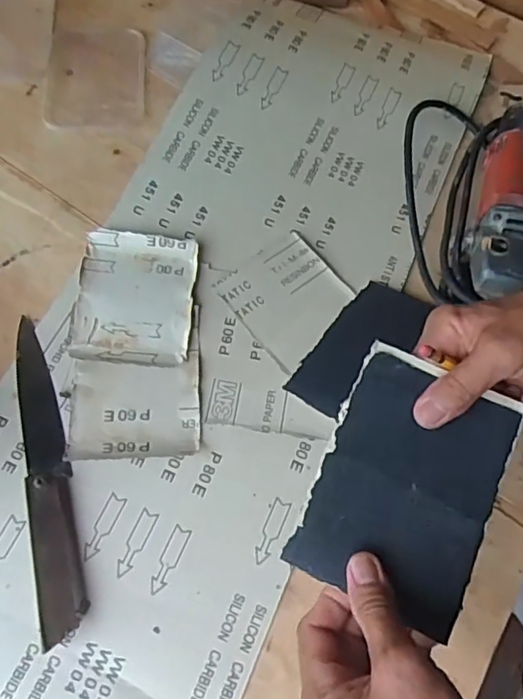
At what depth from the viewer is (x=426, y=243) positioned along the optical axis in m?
0.617

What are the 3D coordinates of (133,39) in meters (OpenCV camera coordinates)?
(-0.167, -0.403, 0.726)

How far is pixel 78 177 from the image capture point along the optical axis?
0.624m

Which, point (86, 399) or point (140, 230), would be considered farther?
point (140, 230)

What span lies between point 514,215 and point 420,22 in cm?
40.6

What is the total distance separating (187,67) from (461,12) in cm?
38.5

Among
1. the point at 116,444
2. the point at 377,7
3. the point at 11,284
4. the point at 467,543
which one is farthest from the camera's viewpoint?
the point at 377,7

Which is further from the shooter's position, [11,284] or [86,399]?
[11,284]

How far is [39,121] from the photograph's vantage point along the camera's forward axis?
0.653m

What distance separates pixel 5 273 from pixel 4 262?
14mm

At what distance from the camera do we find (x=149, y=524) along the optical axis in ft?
1.549

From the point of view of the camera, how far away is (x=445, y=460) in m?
0.367

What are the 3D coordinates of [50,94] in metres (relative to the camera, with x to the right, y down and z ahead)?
(-0.258, -0.312, 0.682)

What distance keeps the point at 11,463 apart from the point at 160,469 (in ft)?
0.419

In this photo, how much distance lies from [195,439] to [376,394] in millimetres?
188

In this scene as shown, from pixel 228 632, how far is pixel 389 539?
0.556ft

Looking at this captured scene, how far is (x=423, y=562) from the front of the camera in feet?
1.146

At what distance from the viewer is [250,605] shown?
1.485ft

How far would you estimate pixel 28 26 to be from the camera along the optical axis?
71.8cm

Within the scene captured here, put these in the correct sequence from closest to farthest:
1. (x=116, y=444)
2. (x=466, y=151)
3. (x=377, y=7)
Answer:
(x=116, y=444) < (x=466, y=151) < (x=377, y=7)

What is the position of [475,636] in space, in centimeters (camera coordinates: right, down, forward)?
(16.7, 22.3, 45.5)

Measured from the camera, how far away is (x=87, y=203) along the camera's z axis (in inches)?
23.86
